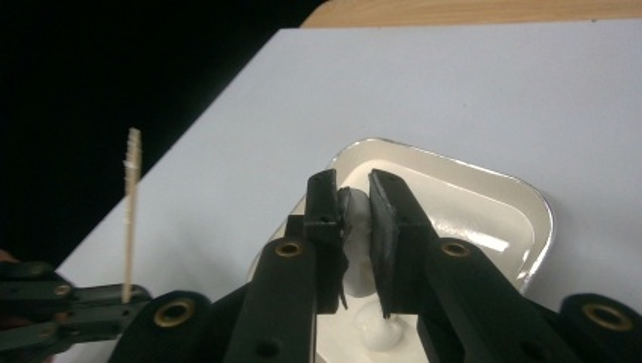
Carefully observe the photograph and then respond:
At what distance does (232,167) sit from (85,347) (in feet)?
0.71

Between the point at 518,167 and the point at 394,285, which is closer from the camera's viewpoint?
the point at 394,285

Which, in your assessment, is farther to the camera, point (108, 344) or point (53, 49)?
point (53, 49)

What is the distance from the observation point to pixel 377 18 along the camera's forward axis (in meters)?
0.42

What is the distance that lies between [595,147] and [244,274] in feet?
0.81

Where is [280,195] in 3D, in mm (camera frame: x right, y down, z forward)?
(-35, 13, 294)

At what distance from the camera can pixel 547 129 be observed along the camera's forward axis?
8.10 inches

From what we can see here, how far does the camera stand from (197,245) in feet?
1.02

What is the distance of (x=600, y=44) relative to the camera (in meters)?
0.22

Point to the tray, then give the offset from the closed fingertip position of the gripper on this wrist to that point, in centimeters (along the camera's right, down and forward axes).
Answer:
[532,227], offset (10.4, 1.8, 6.2)

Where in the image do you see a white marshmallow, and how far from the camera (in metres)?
(359, 227), 0.098 metres

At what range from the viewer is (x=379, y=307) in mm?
190

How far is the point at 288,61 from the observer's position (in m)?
0.44

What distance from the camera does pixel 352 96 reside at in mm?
326

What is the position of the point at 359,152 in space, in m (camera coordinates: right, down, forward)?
(0.031, -0.023, 0.258)

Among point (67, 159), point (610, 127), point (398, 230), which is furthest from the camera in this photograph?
point (67, 159)

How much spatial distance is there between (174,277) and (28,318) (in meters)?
0.13

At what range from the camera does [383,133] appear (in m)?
0.28

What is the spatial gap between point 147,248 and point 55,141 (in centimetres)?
52.3
